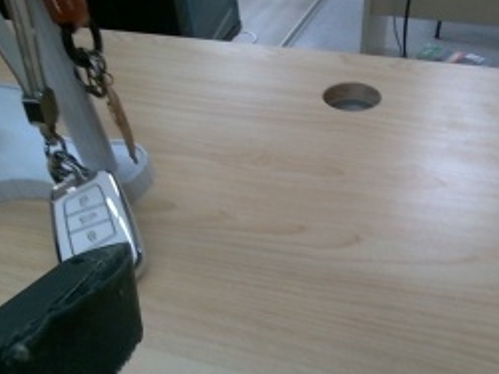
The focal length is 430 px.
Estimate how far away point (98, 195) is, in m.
0.231
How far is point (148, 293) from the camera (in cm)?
22.1
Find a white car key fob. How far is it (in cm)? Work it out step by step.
Position in the image: (92, 211)
Edges: (54, 234), (134, 220)
Apparent size = √((134 - 54)² + (234 - 220)²) = 81 px
Actual size ≈ 3.9 cm
Depth = focal length · actual size / apparent size = 430 · 3.9 / 81 = 20.7 cm
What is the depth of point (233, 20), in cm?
192.8
